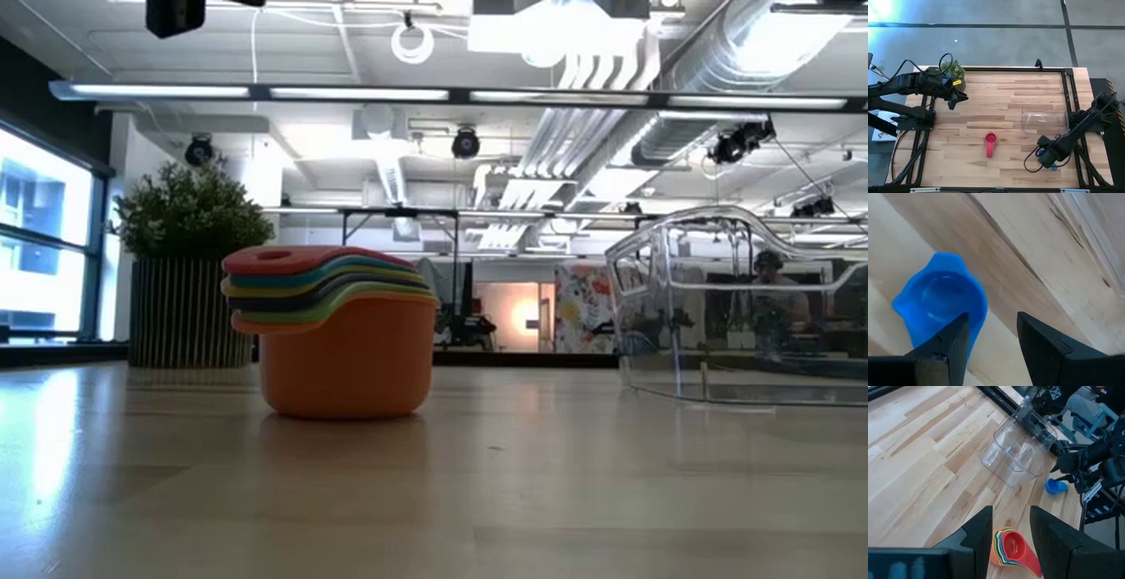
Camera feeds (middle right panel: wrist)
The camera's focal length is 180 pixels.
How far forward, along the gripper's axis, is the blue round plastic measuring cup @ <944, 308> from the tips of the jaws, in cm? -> 1.6
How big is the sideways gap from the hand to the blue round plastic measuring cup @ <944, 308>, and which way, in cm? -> 3.5 to the left
